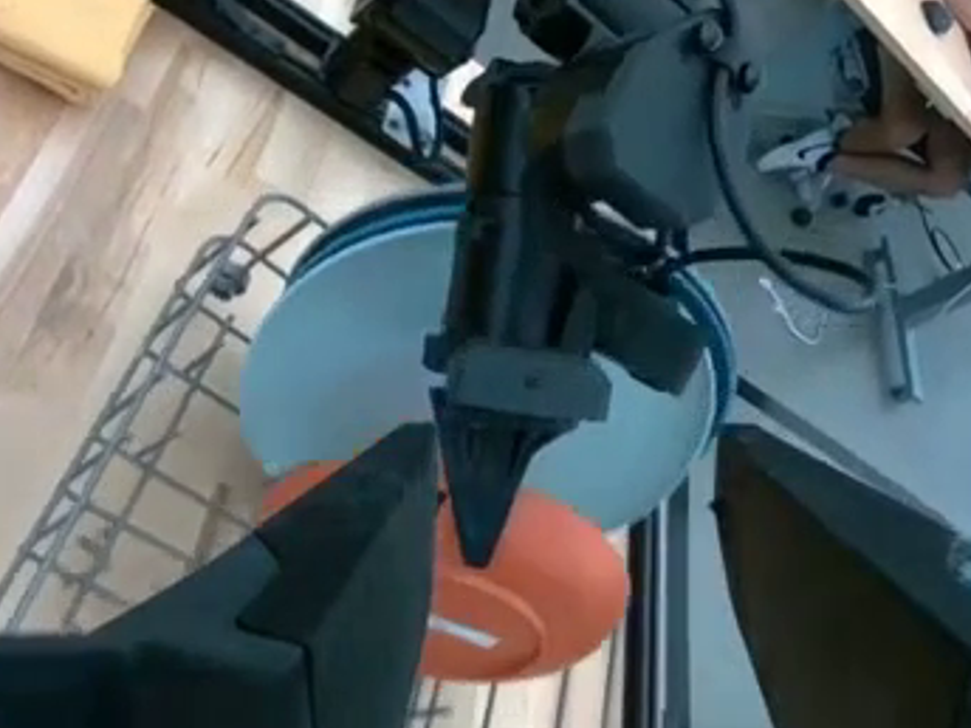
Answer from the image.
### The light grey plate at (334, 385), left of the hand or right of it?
left

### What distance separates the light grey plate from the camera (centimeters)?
49.1 centimetres

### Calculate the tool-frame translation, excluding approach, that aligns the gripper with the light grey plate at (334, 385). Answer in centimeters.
left: 9.6 centimetres, down: 16.3 centimetres

